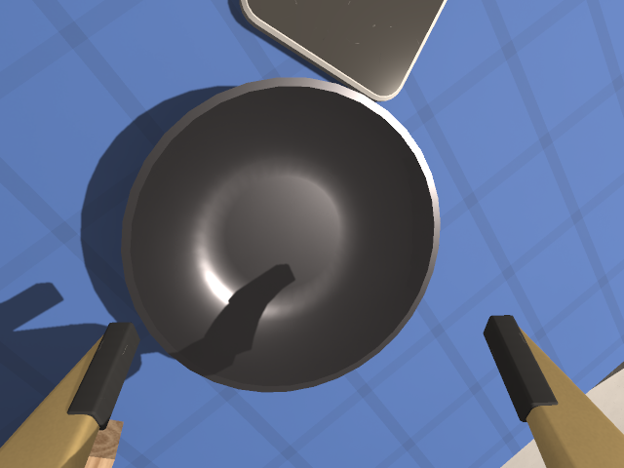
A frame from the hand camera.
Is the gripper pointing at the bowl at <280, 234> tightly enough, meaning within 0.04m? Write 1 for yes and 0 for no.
1
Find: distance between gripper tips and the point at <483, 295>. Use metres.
It's 0.141m.
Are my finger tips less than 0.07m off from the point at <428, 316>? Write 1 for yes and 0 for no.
0
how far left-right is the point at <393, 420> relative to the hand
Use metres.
Maybe 0.048m to the right.
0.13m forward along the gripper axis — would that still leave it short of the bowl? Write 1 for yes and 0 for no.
0
